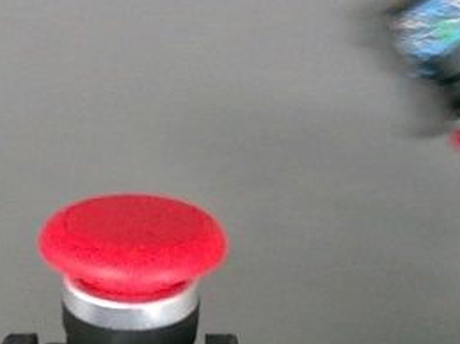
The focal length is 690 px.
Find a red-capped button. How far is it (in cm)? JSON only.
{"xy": [130, 249], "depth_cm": 13.4}
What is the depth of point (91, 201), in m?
0.156
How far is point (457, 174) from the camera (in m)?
0.359
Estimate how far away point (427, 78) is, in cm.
34.3
